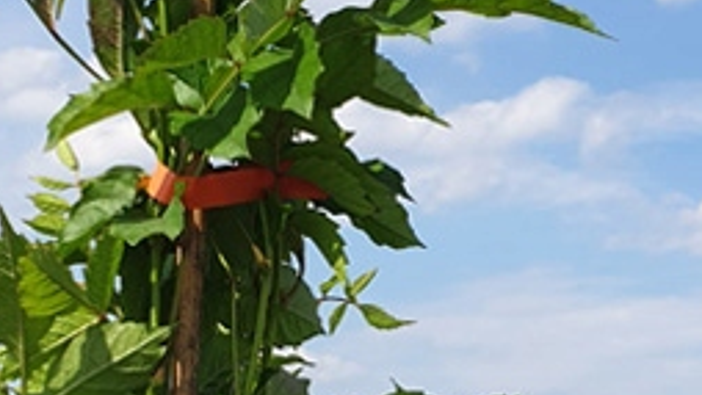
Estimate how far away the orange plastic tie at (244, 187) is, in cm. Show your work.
Opposite edges: (144, 191), (318, 189)
Physical span ≈ 15.7 cm
Span in the image = sqrt((318 - 144)^2 + (191 - 189)^2) = 174 px
Focal length ≈ 1590 px
Distance = focal length * physical span / span in the image = 1590 * 15.7 / 174 = 143.5 cm
